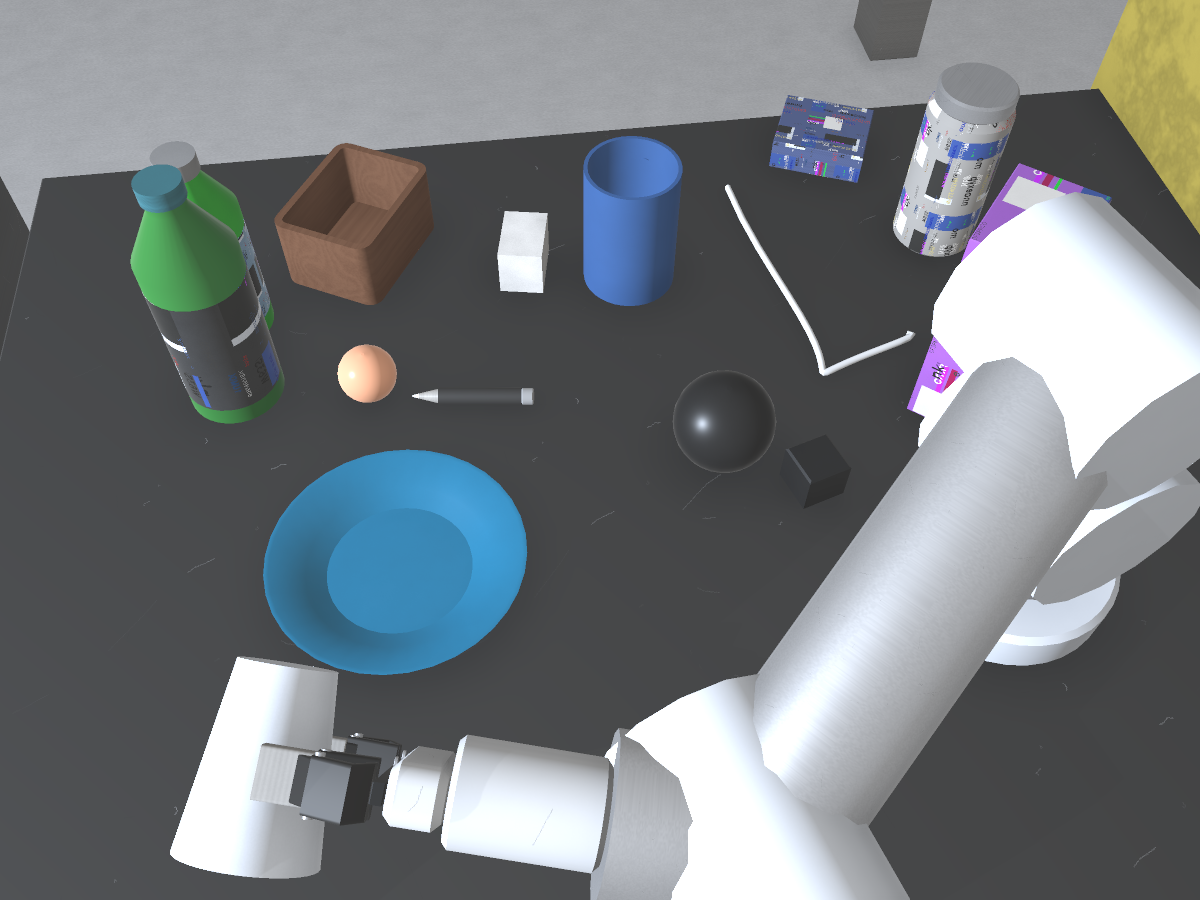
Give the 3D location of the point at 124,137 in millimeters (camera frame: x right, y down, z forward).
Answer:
(-918, -603, 2126)

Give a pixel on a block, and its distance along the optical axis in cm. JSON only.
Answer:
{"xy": [523, 252], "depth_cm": 86.7}

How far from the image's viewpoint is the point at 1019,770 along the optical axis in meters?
0.661

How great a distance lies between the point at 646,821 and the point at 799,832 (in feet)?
0.222

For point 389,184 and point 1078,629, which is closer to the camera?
point 1078,629

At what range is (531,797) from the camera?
1.664ft

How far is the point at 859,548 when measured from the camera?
0.534 metres

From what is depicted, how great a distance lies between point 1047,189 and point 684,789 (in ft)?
1.528

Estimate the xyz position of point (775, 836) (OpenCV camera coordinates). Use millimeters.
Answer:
(77, 170, 484)

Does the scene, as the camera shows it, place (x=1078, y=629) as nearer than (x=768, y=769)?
No

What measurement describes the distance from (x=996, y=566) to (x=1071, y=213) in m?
0.177

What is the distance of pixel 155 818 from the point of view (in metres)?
0.638

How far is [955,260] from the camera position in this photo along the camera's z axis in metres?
0.923

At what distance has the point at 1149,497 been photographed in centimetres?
57.3

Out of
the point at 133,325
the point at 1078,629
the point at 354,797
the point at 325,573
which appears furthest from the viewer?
the point at 133,325

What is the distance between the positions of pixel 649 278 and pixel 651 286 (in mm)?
10

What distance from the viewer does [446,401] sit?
817 millimetres

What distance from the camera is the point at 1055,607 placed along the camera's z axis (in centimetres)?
68.7
